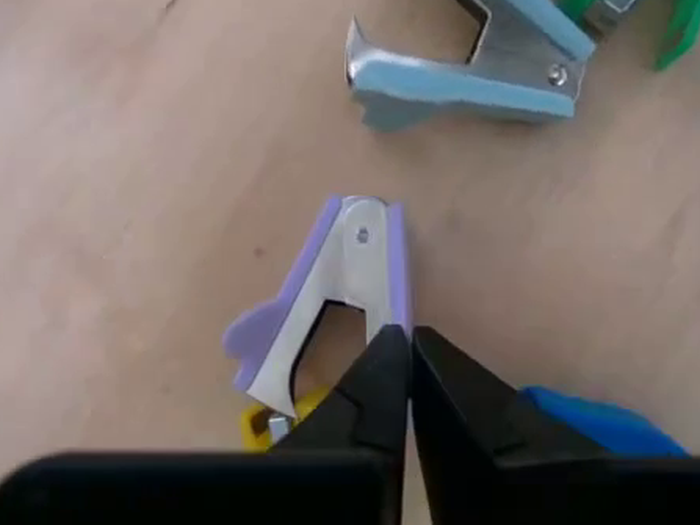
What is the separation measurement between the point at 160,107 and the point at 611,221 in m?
0.12

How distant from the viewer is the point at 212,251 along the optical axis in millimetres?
141

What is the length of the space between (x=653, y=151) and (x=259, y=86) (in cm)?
10.2

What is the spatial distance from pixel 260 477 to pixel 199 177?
0.392 feet

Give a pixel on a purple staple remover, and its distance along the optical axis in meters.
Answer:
(331, 303), 0.131 meters

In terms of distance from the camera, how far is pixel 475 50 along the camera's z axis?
11.3 centimetres

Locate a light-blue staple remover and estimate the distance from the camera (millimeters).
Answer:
[476,65], 111 millimeters

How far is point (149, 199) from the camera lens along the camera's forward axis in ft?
0.48

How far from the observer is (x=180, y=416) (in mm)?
141

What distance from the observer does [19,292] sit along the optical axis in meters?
0.15

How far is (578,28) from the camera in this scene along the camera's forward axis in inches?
4.39

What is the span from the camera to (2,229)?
0.507 feet

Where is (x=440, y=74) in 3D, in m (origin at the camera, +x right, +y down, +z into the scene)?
(0.020, -0.040, 0.109)

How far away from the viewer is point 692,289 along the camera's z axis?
117 mm

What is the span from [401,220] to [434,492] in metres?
0.07

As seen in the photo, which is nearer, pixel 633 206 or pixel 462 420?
pixel 462 420

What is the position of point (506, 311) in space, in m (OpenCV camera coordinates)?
(0.039, 0.012, 0.125)

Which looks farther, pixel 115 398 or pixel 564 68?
pixel 115 398

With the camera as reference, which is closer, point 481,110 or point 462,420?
point 462,420
